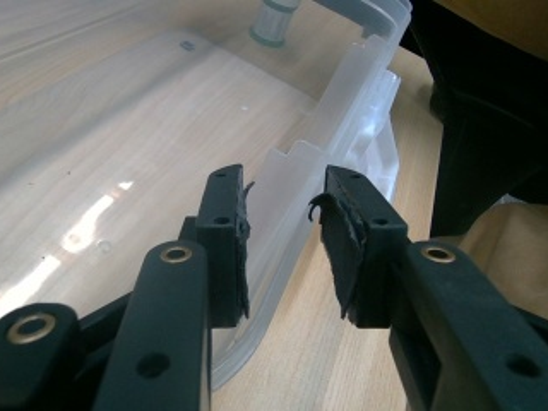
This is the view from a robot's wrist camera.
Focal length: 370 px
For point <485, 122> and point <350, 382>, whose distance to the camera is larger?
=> point <485, 122>
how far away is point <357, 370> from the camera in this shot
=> 19.1cm
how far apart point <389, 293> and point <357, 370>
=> 12.6cm
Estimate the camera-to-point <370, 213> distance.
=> 8.7cm
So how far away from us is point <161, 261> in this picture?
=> 7.4cm
